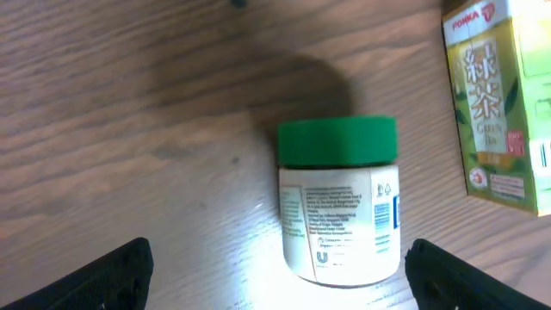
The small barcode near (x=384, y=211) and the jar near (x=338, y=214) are 1 inch apart.
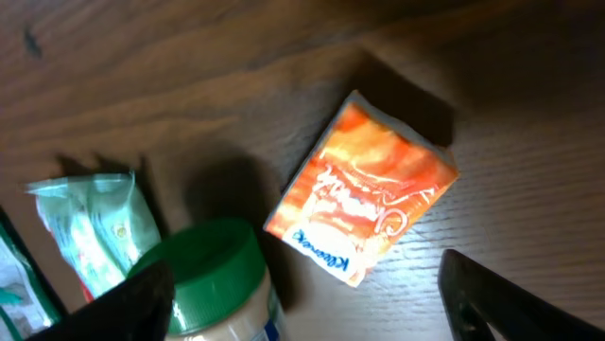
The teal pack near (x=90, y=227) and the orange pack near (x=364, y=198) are 7 inches apart.
